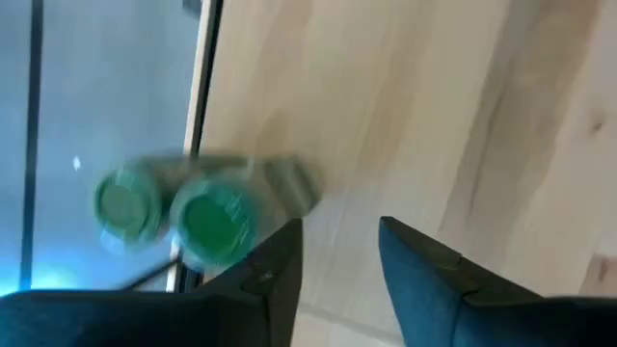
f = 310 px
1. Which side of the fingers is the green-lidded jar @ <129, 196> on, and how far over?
left by 95 millimeters
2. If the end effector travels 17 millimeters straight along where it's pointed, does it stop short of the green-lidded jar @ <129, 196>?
yep
